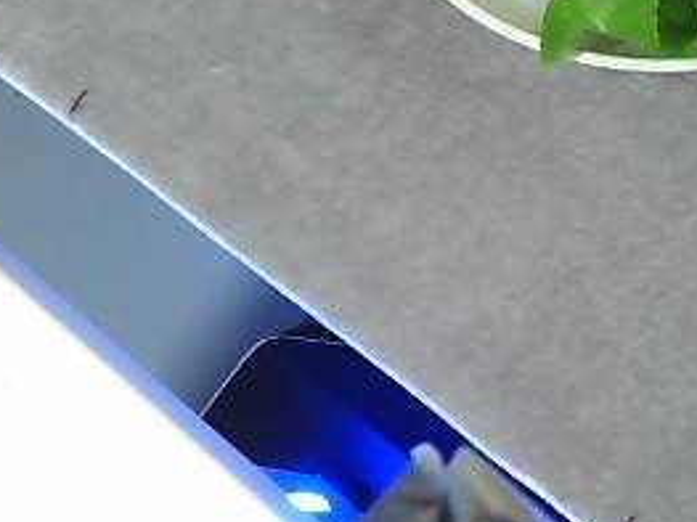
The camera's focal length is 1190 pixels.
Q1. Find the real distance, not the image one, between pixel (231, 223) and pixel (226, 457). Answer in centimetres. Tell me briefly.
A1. About 7.1 cm.

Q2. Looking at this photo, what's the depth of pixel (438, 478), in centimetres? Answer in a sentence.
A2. Its depth is about 12.4 cm.

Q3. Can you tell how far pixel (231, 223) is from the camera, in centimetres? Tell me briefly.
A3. Depth: 37.0 cm.

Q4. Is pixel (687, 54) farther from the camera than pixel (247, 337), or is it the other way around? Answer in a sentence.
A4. That's pixel (247, 337).

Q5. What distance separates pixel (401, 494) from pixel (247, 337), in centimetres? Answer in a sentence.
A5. They're about 103.0 cm apart.

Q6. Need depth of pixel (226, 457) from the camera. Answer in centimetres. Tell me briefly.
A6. Roughly 36.4 cm.

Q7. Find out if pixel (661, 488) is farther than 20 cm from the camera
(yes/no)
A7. yes

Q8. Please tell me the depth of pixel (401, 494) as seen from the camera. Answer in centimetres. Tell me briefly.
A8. About 12.0 cm.

